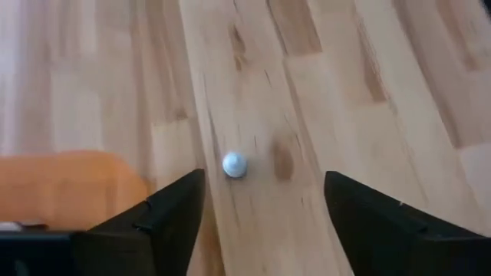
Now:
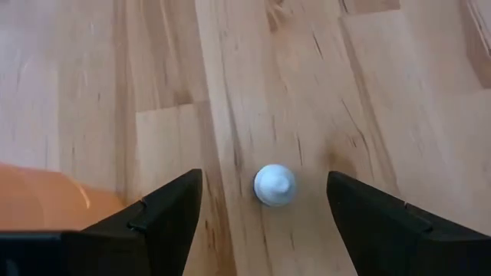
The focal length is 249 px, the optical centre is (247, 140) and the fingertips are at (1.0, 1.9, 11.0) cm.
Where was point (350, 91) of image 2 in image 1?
[288, 107]
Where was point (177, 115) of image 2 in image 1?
[177, 127]
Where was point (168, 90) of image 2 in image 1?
[171, 110]
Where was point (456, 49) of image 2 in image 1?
[358, 78]
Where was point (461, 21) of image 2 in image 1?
[362, 60]
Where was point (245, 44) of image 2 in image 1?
[220, 78]
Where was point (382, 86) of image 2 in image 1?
[310, 103]
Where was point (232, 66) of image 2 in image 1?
[212, 93]
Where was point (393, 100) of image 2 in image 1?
[317, 112]
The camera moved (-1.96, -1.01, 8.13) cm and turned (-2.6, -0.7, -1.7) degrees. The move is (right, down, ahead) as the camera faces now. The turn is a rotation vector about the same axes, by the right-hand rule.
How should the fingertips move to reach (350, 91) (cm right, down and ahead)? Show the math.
Same point in image 1: (288, 107)
Lens distortion: small
Corrected for the turn = (288, 107) rotated by (2.6, 0.7, 1.7) degrees = (293, 97)
Shift in x = 293 - 350 = -57 px
Pixels from centre = 293 - 247 = 46 px
Depth = (focal length × move right - pixels from centre × move ahead) / shift = (249 × (-1.96) - 46 × 8.13) / (-57) = (-488.04 - 373.98) / (-57) = -862.02 / (-57) = 15.1 cm
Right of the camera = (x - centre x) × depth / focal length = (350 - 247) × 15.1 / 249 = 6.2 cm
Down from the camera = (y - centre y) × depth / focal length = (91 - 140) × 15.1 / 249 = -3.0 cm
Offset = (right, down, depth) - fingertips = (6.2, -3.0, 15.1) - (1.0, 1.9, 11.0) = (5.2, -4.9, 4.1) cm
If I closed now, would that point be between the fingertips? no
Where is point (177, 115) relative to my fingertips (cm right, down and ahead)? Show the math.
Same point in image 1: (177, 127)
Lens distortion: small
Corrected for the turn = (177, 127) rotated by (2.6, 0.7, 1.7) degrees = (181, 114)
Shift in x = 181 - 177 = 4 px, too small to triangulate
Estimated depth ≈ 14.6 cm
Right of the camera = (x - centre x) × depth / focal length = (177 - 247) × 14.6 / 249 = -4.1 cm
Down from the camera = (y - centre y) × depth / focal length = (115 - 140) × 14.6 / 249 = -1.5 cm
Offset = (right, down, depth) - fingertips = (-4.1, -1.5, 14.6) - (1.0, 1.9, 11.0) = (-5.1, -3.4, 3.6) cm
If I closed now, would that point be between the fingertips? no
